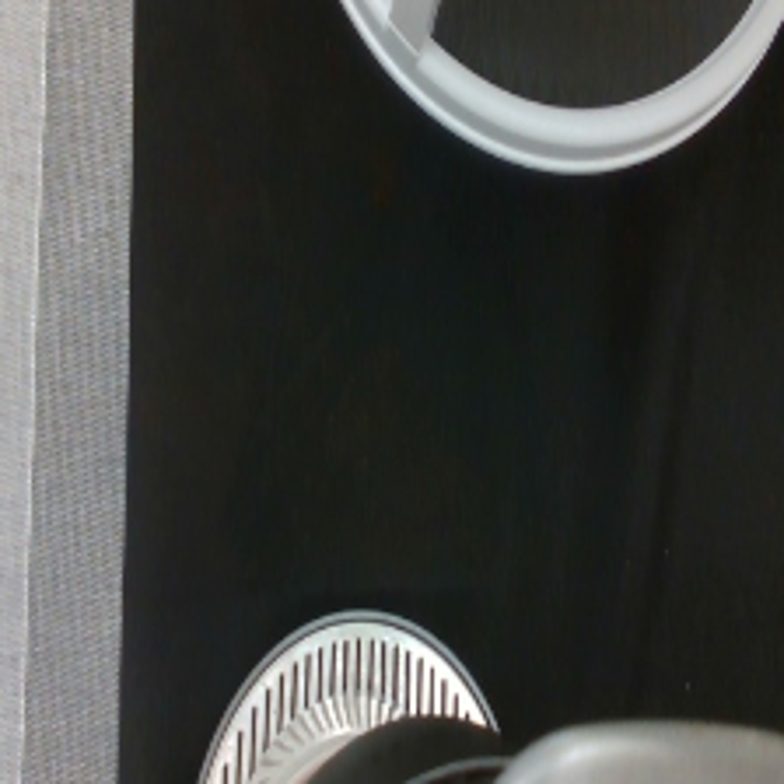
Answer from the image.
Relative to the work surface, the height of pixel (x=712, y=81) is 20mm.
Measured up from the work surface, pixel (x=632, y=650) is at 0mm.
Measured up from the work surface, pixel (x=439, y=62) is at 23mm.
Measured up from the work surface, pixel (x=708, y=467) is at 0mm.
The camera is 423mm above the work surface.
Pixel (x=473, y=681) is 22mm above the work surface.
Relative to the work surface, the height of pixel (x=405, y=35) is 35mm.
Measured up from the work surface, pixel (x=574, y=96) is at 17mm.
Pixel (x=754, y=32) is 23mm above the work surface.
